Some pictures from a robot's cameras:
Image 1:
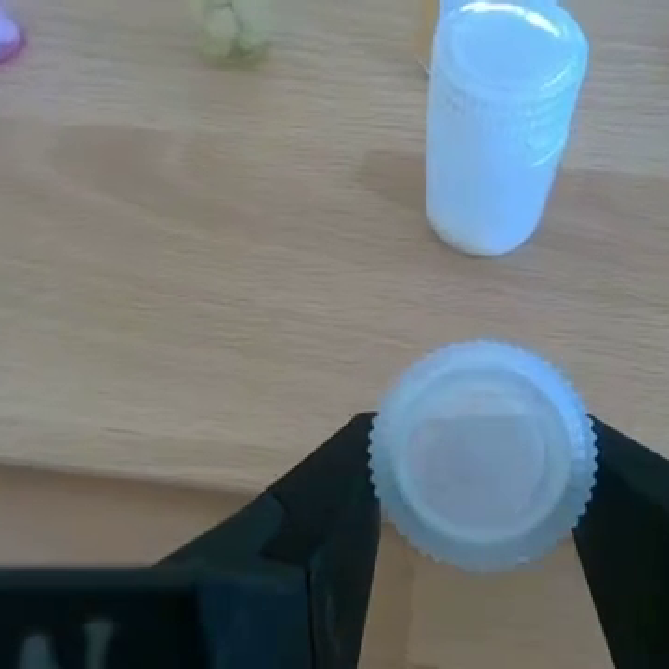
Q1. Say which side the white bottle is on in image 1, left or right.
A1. right

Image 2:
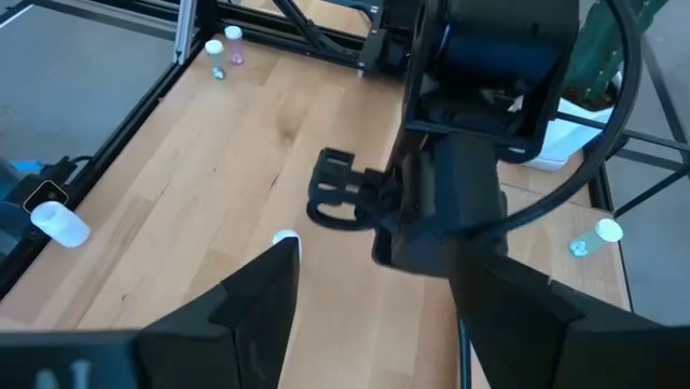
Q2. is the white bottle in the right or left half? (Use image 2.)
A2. left

